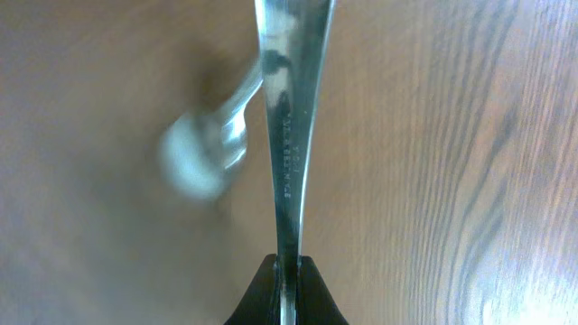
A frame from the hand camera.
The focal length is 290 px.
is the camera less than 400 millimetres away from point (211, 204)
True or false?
true
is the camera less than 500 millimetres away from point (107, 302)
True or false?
true
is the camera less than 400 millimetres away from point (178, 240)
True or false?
true
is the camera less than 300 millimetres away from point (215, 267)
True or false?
true
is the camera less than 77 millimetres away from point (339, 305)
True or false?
false
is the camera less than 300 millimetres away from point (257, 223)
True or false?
true
